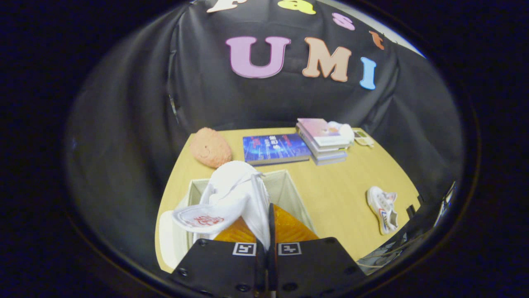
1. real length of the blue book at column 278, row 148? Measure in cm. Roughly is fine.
26 centimetres end to end.
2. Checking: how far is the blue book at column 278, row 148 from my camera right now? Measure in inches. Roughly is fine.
It's about 21 inches away.
